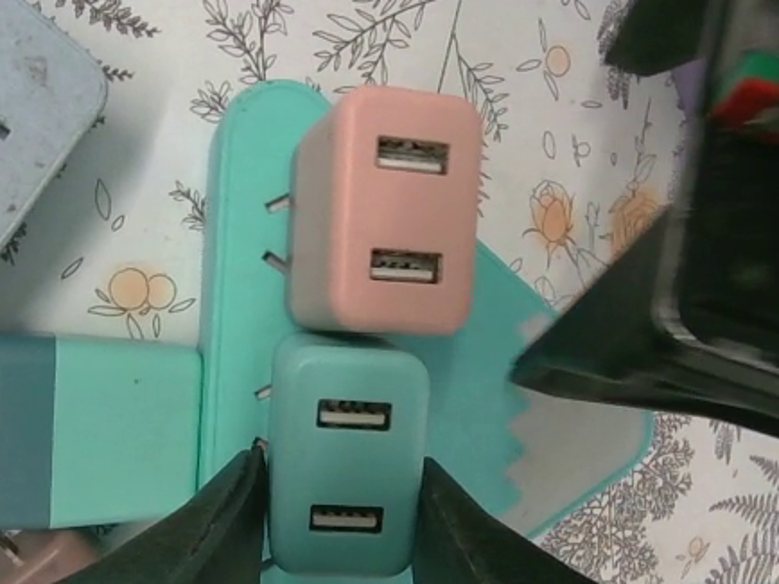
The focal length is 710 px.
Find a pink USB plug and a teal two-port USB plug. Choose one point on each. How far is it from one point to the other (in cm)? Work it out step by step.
Pink USB plug: at (386, 212), depth ≈ 11.7 cm
Teal two-port USB plug: at (345, 464), depth ≈ 12.4 cm
Offset across the image ≈ 4.3 cm
Depth offset = 12.4 − 11.7 = 0.7 cm
Total distance = √(offset across the image² + depth offset²) = √(4.3² + 0.7²) = 4.4 cm
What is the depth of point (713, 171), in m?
0.091
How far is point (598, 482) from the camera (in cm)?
18.5
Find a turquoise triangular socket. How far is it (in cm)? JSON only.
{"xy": [237, 293], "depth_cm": 15.3}
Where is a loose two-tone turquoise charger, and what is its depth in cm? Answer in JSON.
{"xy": [99, 428], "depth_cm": 15.1}
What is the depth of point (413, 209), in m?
0.118
